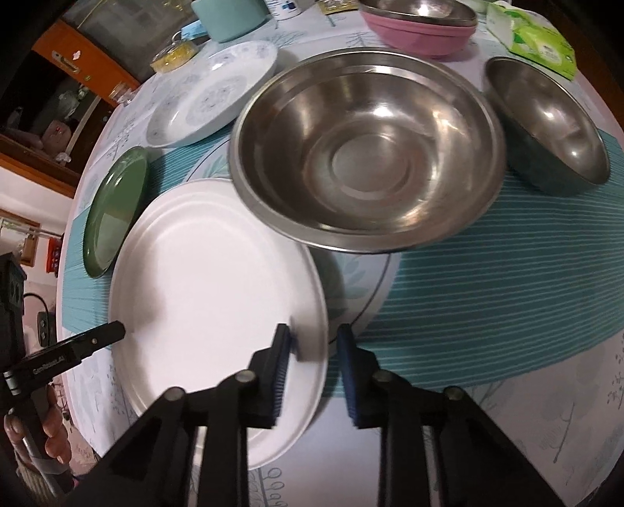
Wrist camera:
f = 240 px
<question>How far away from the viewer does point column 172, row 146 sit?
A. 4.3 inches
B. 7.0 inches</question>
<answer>B. 7.0 inches</answer>
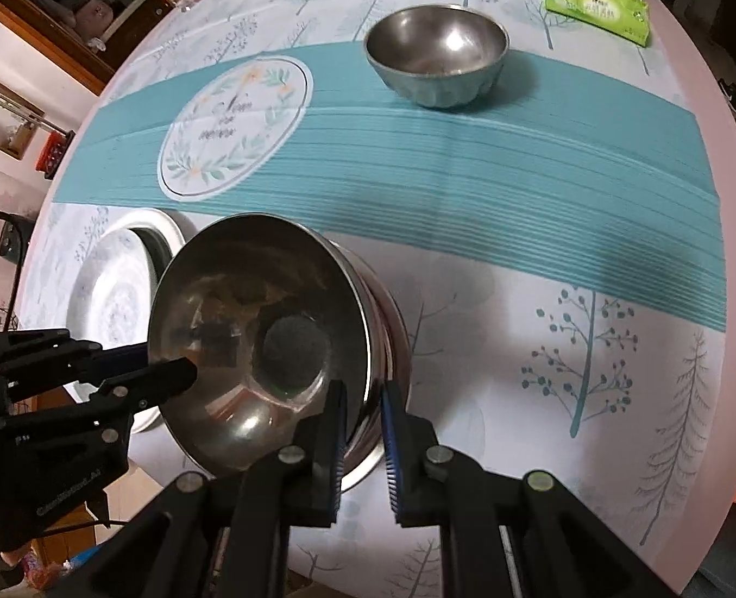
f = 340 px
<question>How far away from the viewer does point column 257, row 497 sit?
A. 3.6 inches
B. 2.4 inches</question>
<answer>B. 2.4 inches</answer>
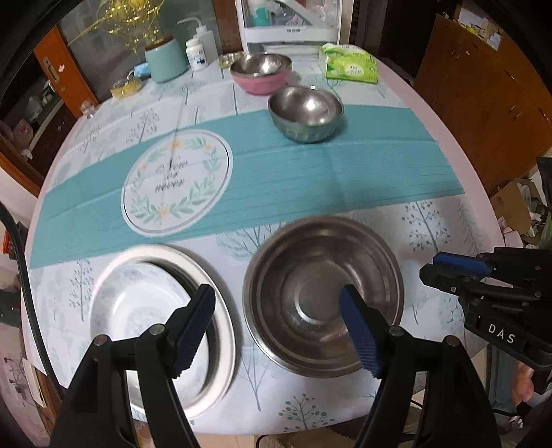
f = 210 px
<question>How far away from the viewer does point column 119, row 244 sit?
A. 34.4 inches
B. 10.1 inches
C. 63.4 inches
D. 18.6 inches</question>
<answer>B. 10.1 inches</answer>
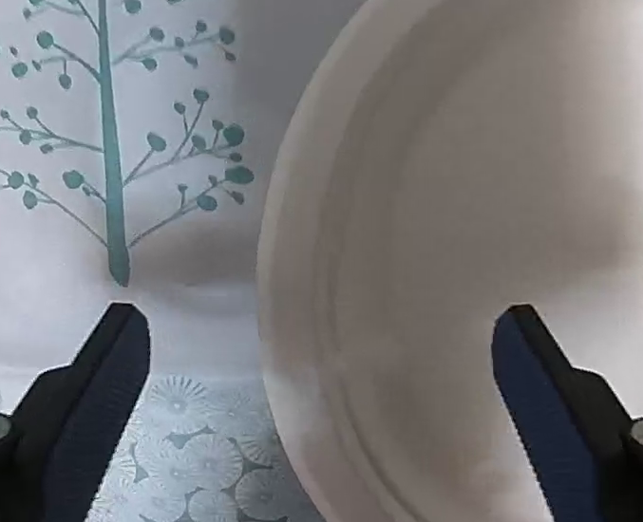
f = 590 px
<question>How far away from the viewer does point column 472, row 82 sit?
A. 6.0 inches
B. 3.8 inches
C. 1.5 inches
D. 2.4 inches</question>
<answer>A. 6.0 inches</answer>
